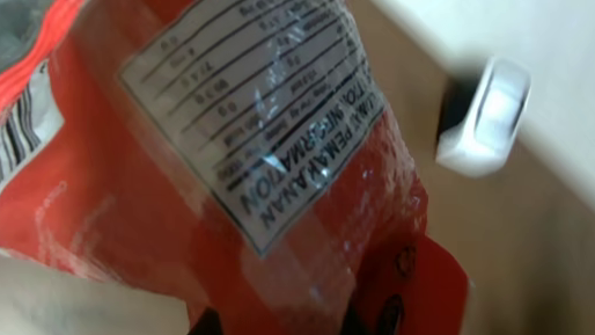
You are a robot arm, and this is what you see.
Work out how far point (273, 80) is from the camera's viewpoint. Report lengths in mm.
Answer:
65 millimeters
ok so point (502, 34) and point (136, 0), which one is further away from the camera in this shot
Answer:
Point (502, 34)
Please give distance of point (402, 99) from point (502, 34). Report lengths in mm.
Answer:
163 millimeters
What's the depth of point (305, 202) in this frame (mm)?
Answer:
66 millimeters
